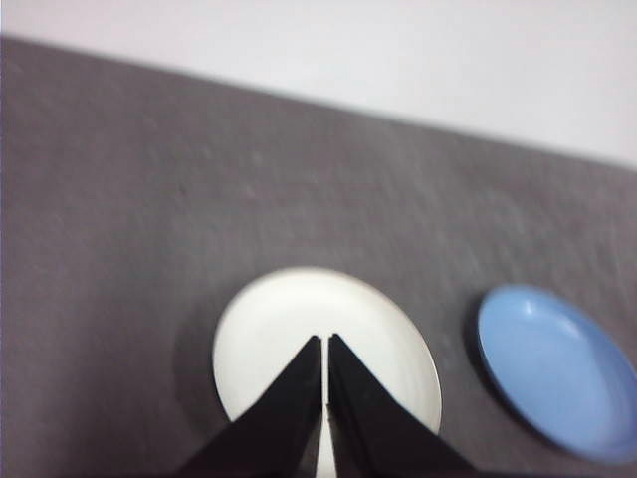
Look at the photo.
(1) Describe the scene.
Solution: A white plate and a blue plate sit on a dark grey surface, with a pale background beyond its far edge. The black gripper reaches in from the bottom, over the white plate.
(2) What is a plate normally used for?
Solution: It is normally used for holding or serving food.
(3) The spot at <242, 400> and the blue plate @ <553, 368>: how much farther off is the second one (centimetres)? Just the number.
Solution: 14.6
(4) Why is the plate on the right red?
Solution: It isn't red; it's blue.
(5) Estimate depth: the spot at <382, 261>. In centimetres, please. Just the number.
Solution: 53.9
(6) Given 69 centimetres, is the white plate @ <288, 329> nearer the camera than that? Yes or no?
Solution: Yes.
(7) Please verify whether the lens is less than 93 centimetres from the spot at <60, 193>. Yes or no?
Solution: Yes.
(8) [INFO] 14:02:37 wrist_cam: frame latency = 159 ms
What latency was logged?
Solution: 159 ms
